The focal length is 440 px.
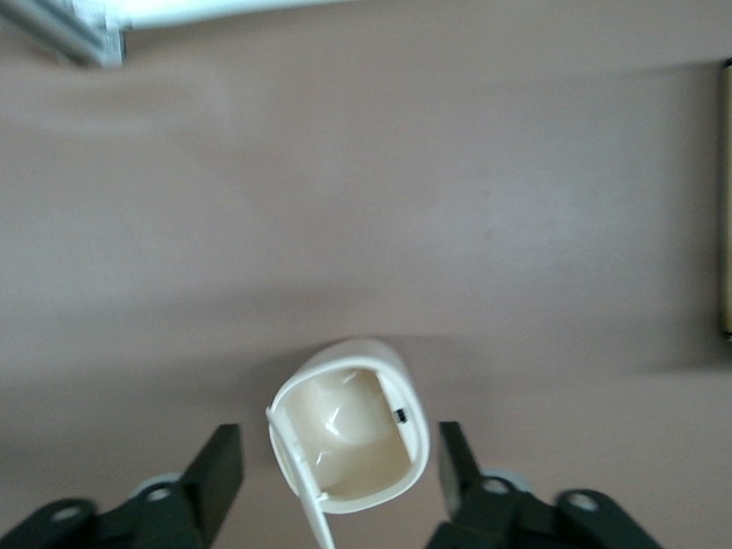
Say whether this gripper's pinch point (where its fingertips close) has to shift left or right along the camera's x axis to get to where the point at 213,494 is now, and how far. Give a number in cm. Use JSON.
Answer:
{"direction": "left", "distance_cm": 3.2}

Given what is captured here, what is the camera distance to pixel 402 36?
48.1 centimetres

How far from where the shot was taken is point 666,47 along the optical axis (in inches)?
18.58

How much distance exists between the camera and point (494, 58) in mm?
479

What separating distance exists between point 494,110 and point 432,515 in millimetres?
473

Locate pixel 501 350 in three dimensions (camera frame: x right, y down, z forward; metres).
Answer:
(0.149, 0.086, 0.503)

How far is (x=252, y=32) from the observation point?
487 millimetres

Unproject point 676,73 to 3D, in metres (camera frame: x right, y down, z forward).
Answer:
(0.331, -0.219, 0.473)

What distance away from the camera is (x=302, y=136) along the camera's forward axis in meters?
0.493

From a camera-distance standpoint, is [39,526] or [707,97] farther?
[707,97]

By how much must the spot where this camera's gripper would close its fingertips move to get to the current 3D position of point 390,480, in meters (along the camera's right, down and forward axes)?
(0.027, 0.128, 0.233)

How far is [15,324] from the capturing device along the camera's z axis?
1.714 feet

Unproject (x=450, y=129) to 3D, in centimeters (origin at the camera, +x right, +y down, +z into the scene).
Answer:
(8.7, -16.1, 48.7)

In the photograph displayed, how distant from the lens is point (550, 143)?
1.586 feet

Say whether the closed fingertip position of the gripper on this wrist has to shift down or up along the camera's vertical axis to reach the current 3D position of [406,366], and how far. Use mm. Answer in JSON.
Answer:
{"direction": "down", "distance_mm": 52}

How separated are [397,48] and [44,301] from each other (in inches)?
19.88

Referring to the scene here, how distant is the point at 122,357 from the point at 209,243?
6.87 inches

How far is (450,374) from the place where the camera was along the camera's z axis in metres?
0.507

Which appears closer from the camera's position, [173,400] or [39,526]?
[39,526]

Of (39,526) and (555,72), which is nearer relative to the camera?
(39,526)

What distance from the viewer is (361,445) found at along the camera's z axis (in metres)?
0.443

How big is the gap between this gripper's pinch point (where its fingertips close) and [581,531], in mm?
86

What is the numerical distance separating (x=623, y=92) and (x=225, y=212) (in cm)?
46.1

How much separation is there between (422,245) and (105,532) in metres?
0.428

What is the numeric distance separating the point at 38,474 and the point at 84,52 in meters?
0.500
